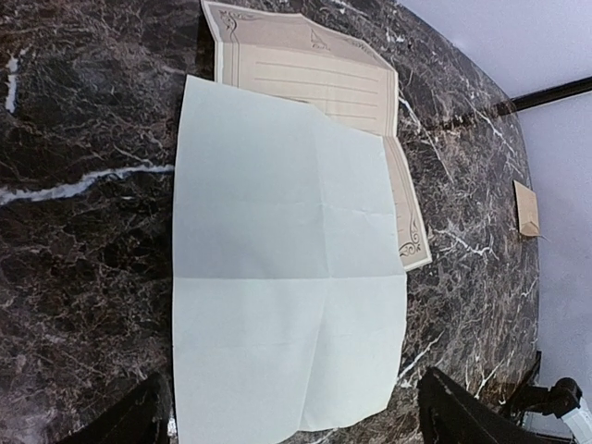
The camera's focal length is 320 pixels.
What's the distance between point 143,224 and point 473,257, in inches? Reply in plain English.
Point 473,257 lies at a distance from point 143,224 of about 16.1 inches.
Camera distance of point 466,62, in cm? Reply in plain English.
In this image, the depth of point 466,62 is roughly 48.9 centimetres.
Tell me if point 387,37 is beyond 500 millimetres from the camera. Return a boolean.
False
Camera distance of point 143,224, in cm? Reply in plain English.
The camera sees point 143,224 at a depth of 17.1 centimetres.
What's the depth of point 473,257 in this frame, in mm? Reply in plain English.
Point 473,257 has a depth from the camera of 390 millimetres.
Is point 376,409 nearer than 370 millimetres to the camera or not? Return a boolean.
True
